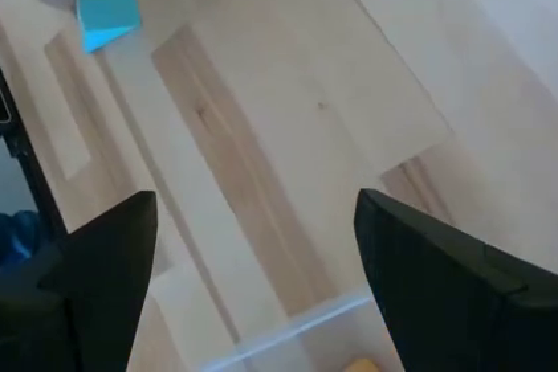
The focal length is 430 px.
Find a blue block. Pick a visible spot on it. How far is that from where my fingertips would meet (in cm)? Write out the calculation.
Where the fingertips would meet: at (258, 210), depth: about 10.9 cm
Blue block: at (108, 9), depth: about 31.0 cm
Forward = object depth - fingertip depth = 31.0 - 10.9 = 20.1 cm
Right of the fingertips: about -8.9 cm
Down from the fingertips: about -11.1 cm
Distance = sqrt(forward^2 + right^2 + down^2) = sqrt(20.1^2 + (-8.9)^2 + (-11.1)^2) = 24.6 cm
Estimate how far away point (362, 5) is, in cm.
24.0
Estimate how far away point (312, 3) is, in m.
0.254
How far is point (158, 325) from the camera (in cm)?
30.3
